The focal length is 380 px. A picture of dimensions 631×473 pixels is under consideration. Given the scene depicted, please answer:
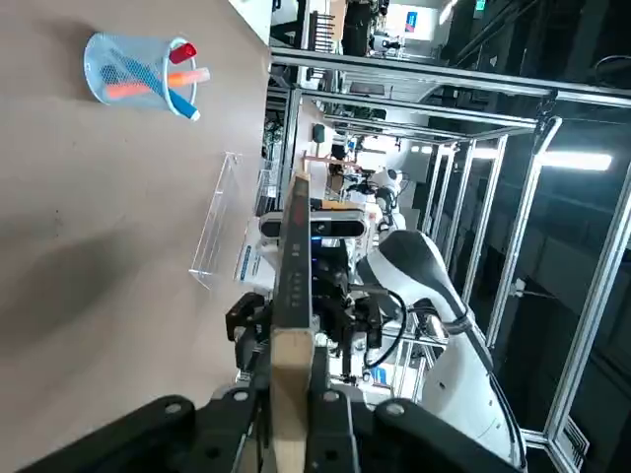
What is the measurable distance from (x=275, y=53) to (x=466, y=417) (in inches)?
43.35

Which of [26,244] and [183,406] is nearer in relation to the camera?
[183,406]

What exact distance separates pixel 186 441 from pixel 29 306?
429mm

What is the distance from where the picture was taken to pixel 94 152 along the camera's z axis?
18.64 inches

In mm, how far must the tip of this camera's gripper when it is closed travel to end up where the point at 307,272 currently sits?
43

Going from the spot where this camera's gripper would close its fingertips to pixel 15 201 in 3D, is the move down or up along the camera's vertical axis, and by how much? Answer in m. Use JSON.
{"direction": "up", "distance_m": 0.090}

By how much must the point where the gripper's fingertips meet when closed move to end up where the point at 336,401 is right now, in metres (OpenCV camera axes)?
(0.014, -0.006, -0.050)

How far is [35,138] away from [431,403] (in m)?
0.605

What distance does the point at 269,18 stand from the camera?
3.720ft

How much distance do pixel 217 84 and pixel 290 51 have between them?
44.9 centimetres

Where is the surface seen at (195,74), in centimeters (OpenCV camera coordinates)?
(-15.7, -21.6, 49.0)

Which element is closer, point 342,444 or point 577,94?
point 342,444

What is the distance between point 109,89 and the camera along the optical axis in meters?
0.462

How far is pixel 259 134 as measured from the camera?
1.228m

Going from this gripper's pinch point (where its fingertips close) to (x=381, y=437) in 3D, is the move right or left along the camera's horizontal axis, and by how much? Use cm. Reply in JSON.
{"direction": "right", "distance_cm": 2.5}

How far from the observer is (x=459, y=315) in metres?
0.575

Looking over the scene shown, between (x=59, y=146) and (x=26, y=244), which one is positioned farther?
(x=59, y=146)

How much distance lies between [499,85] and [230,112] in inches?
30.29

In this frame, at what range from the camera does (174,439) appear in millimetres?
99

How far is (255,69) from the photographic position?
1076 millimetres

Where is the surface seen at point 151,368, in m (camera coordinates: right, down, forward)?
(-0.312, 0.238, 0.716)

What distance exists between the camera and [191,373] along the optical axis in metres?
0.940

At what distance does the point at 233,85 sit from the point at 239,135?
0.455 feet

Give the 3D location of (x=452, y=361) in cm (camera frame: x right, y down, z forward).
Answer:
(20.8, 18.4, 58.9)

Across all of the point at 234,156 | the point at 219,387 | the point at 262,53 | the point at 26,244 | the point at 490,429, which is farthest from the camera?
the point at 219,387

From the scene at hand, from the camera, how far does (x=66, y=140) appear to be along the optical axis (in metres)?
0.425

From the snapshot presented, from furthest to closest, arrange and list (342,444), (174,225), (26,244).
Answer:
1. (174,225)
2. (26,244)
3. (342,444)
